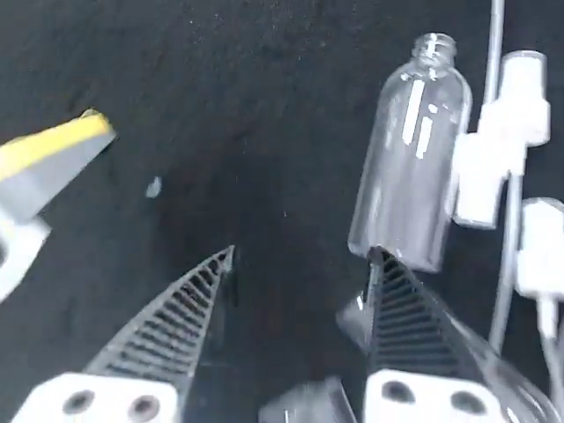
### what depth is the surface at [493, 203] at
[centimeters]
Its depth is about 18.4 centimeters.

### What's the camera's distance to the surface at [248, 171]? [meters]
It's about 0.227 meters away.

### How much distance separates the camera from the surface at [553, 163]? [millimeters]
The depth is 186 millimeters.

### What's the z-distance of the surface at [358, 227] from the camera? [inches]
7.8 inches, roughly.

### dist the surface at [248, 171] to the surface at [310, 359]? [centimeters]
About 10.6 centimeters apart.

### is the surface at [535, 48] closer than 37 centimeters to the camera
yes

